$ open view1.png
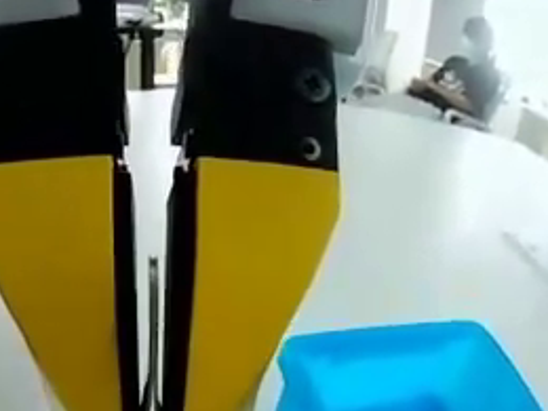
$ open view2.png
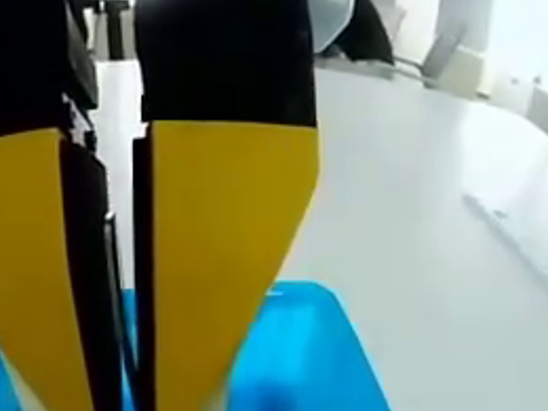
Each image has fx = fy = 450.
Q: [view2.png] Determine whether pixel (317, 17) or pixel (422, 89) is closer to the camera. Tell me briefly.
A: Pixel (317, 17).
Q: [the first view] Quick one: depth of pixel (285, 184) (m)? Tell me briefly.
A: That's 0.062 meters.
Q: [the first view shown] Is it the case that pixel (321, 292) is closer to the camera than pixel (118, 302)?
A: no
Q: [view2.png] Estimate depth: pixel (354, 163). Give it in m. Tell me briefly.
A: Roughly 0.420 meters from the viewpoint.
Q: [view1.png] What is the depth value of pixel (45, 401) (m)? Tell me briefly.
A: It's roughly 0.174 meters from the lens.
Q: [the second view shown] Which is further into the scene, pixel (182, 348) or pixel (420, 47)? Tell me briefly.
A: Looks like pixel (420, 47).
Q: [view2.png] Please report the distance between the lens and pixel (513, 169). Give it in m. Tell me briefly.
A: I'd say 0.555 meters.
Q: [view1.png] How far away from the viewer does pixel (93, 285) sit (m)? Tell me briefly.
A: That's 0.054 meters.
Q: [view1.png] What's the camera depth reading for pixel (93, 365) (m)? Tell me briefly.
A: About 0.054 meters.
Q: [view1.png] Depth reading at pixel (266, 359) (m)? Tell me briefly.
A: Around 0.061 meters.
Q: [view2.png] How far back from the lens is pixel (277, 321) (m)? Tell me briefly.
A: The camera is 0.163 meters from pixel (277, 321).
